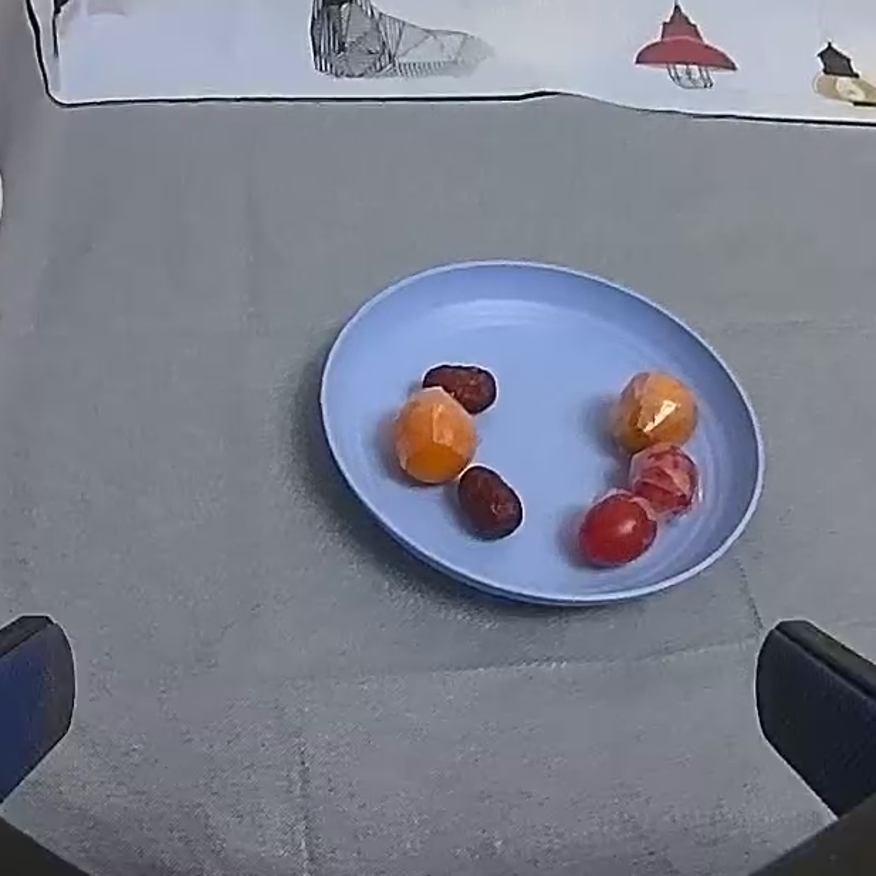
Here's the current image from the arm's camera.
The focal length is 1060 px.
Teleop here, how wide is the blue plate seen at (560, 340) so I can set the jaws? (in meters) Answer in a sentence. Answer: The width of the blue plate seen at (560, 340) is 0.197 meters.
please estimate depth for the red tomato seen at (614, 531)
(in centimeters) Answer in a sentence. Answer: Measured from the camera, the red tomato seen at (614, 531) is 41.7 centimeters away.
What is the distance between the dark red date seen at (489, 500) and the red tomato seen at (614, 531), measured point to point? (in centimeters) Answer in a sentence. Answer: Measured point to point, the dark red date seen at (489, 500) and the red tomato seen at (614, 531) are 5.2 centimeters apart.
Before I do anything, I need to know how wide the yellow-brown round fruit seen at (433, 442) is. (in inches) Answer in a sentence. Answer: The width of the yellow-brown round fruit seen at (433, 442) is 1.4 inches.
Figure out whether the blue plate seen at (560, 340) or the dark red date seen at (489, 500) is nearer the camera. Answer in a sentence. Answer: Between the dark red date seen at (489, 500) and the blue plate seen at (560, 340), the one more in the foreground is the dark red date.
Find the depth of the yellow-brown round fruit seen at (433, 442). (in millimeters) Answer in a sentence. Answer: Measured from the camera, the yellow-brown round fruit seen at (433, 442) is 434 millimeters away.
